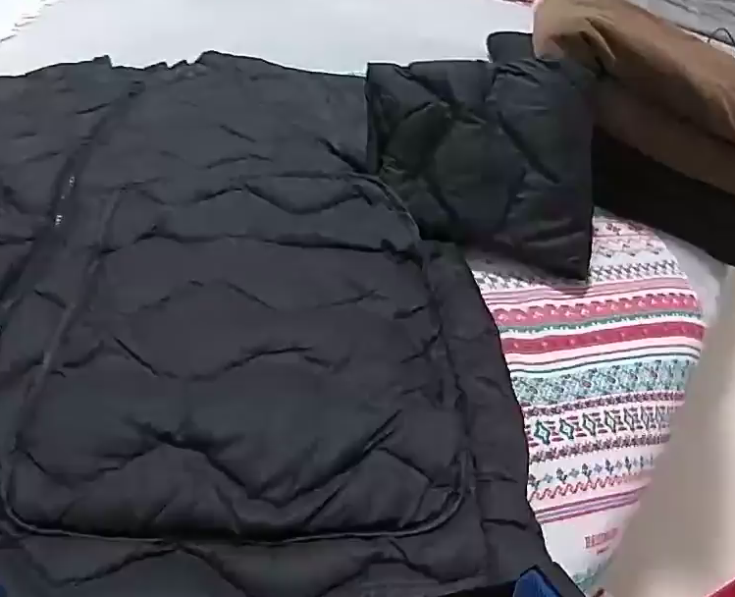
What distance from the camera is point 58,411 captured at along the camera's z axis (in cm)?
25.9

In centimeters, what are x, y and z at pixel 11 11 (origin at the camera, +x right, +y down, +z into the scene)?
(-58.3, -53.5, 85.4)

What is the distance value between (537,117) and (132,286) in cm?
31.5

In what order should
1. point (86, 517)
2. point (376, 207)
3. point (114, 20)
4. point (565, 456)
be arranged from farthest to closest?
1. point (114, 20)
2. point (376, 207)
3. point (565, 456)
4. point (86, 517)

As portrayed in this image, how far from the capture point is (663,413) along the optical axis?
365 mm

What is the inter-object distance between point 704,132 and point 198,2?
75.5 centimetres

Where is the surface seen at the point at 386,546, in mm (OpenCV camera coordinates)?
(10, 101, 237)

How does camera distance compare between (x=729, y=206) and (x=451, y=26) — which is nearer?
(x=729, y=206)

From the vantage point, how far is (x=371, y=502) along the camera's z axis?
0.819 ft

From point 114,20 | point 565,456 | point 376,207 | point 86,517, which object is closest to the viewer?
point 86,517

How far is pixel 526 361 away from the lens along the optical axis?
371 mm

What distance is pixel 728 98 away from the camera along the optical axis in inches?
18.65

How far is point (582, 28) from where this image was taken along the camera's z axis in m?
0.496

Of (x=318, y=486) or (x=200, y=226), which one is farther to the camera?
(x=200, y=226)

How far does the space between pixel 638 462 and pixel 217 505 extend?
0.805 ft

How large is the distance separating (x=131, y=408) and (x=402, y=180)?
263 millimetres

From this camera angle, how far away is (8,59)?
0.665m

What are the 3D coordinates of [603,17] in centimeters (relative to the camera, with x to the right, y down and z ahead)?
(22.6, -26.7, 49.9)

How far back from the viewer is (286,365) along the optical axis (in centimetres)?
30.5

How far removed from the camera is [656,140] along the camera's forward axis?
0.521 meters

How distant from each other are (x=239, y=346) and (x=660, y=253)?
0.392 m

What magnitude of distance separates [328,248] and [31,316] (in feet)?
0.608

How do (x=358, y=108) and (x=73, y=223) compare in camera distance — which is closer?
(x=73, y=223)
